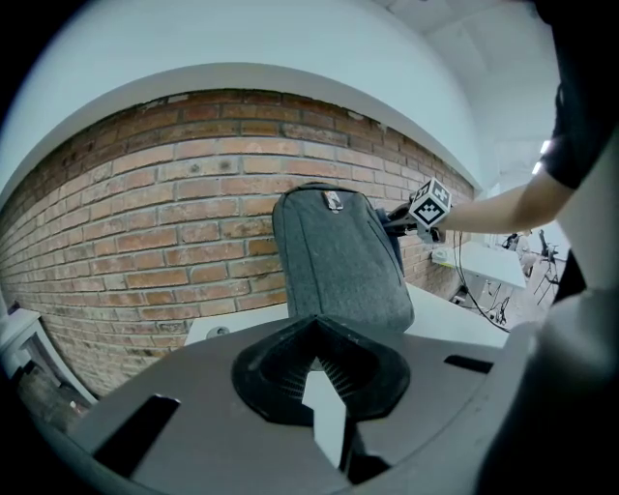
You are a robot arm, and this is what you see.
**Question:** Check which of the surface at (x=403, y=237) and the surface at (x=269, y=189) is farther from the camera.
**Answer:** surface at (x=403, y=237)

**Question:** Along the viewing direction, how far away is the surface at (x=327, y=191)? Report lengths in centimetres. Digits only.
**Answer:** 39.0

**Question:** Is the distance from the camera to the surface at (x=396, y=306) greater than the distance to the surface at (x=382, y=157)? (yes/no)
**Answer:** No.

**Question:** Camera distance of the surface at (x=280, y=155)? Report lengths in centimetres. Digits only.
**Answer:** 38.3

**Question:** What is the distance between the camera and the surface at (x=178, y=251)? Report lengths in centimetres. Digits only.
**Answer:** 32.1

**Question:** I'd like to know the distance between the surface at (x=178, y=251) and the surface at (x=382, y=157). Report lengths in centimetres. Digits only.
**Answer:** 80.5

